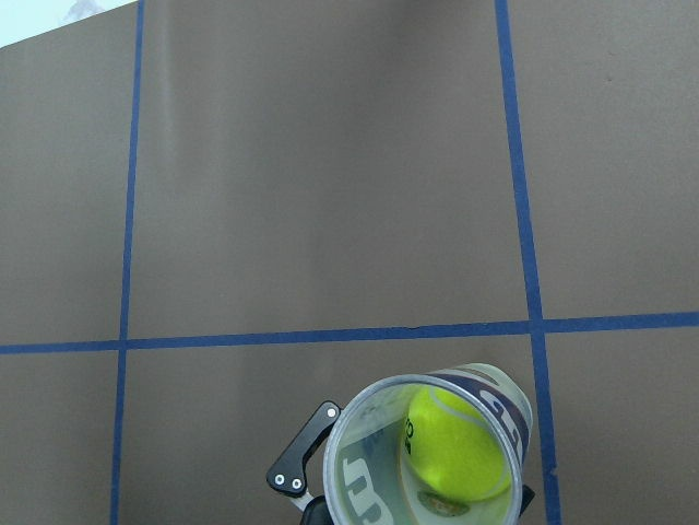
If I'm looking through this camera, how far away is the tennis ball located at (459, 439)? 10.3 in.
How far back from the lens is point (673, 403)? 13.5 in.
Which has more distance from the camera: point (577, 174) or point (371, 33)? Point (371, 33).
What's the z-distance of point (381, 172) from the camera? 17.7 in.
At what distance from the camera does point (368, 129) appear? 18.1 in.
Is point (447, 162) in excess of 40 in from the lens? Nope.
depth from camera for point (26, 266) 23.4 in.
